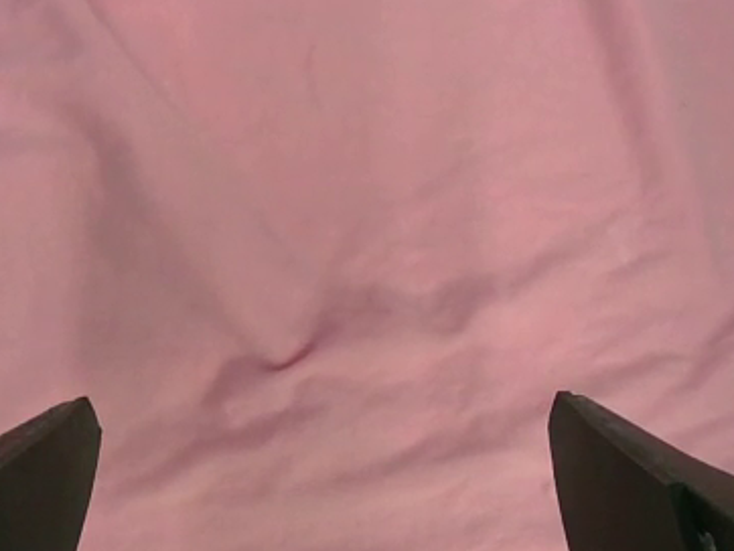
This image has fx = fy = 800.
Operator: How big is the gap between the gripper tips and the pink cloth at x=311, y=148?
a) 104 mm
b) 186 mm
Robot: b
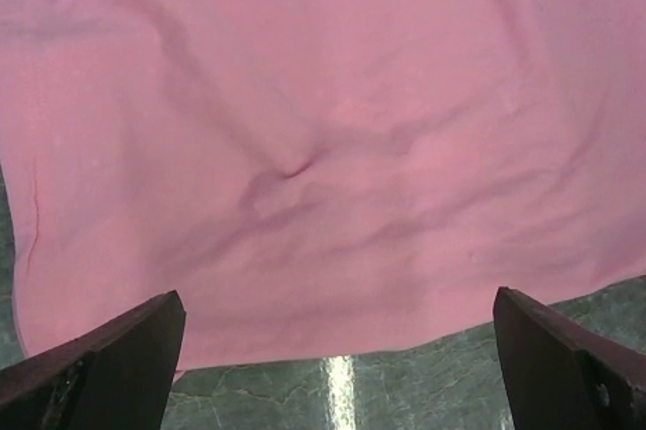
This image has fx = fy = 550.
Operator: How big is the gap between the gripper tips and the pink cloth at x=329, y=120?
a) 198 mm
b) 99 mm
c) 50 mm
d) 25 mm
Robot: a
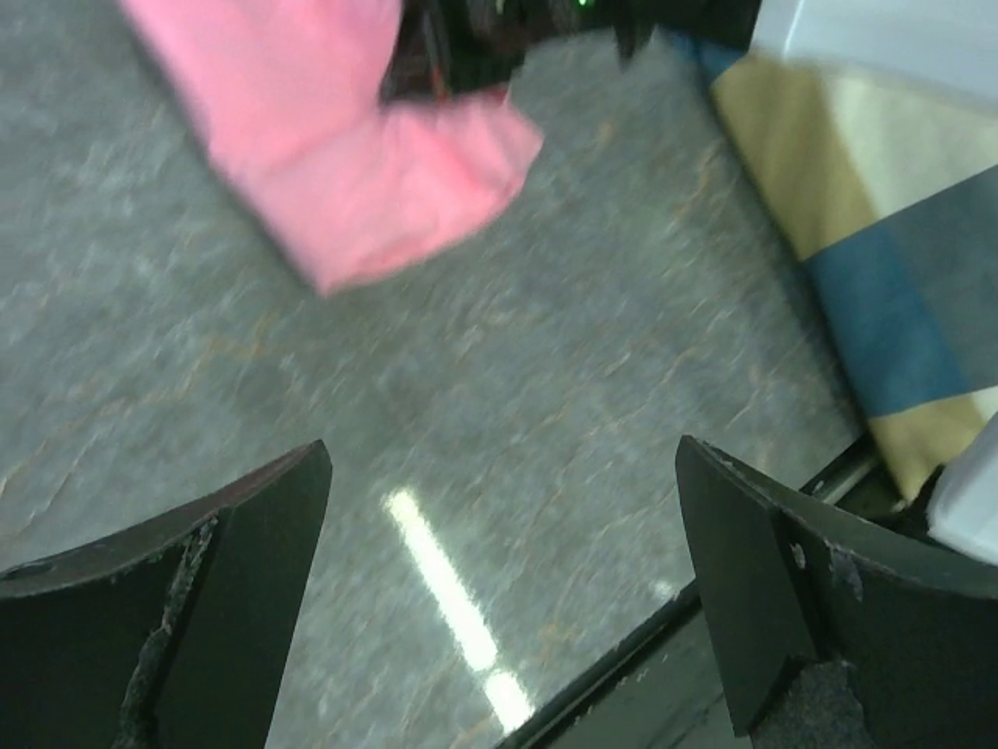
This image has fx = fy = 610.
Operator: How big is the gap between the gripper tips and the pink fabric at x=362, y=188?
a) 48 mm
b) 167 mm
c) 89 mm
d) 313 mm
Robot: d
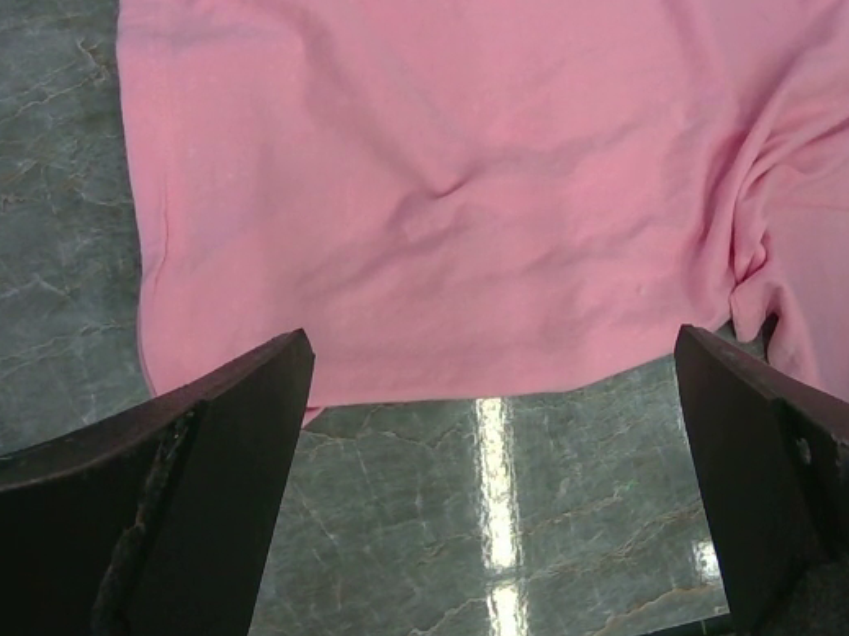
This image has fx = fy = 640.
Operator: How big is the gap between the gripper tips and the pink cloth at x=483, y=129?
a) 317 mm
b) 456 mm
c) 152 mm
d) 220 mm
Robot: d
